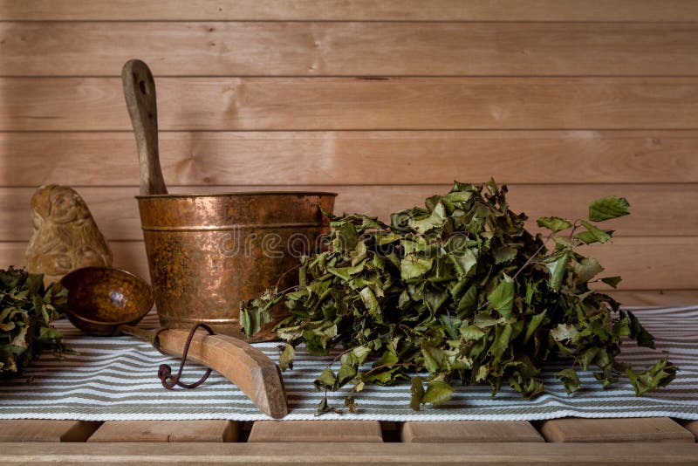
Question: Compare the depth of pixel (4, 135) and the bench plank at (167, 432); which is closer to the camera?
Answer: the bench plank at (167, 432)

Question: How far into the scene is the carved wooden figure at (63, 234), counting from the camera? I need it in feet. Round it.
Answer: approximately 4 ft

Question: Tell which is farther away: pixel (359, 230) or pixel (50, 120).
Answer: pixel (50, 120)

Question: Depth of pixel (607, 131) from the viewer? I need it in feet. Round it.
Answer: approximately 4 ft

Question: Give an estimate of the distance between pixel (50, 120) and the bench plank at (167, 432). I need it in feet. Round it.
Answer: approximately 2 ft

